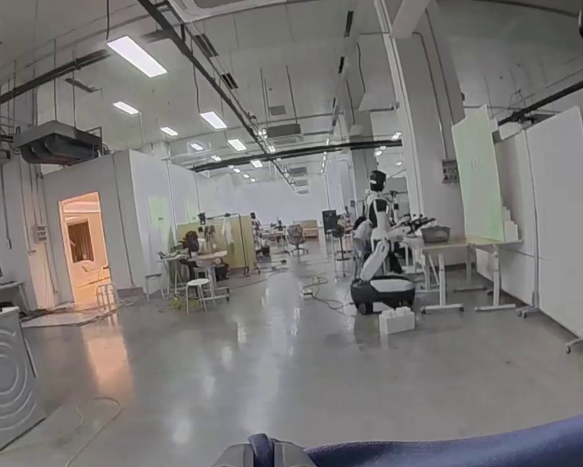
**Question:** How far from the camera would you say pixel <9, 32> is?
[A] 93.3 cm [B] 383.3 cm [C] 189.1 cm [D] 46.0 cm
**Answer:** B

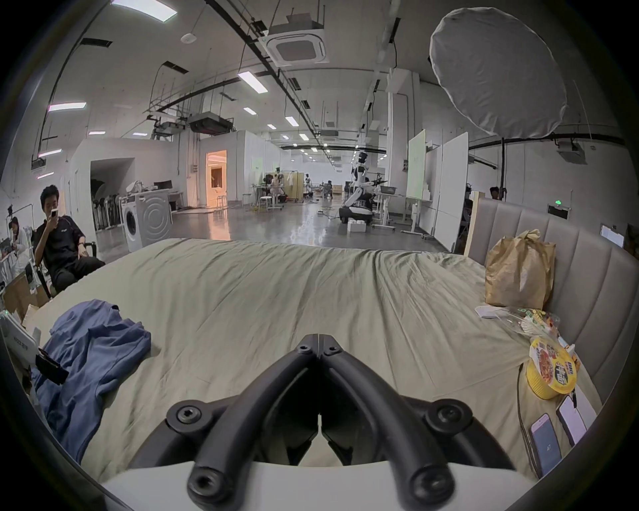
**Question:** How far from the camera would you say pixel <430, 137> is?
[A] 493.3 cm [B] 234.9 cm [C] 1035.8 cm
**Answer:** A

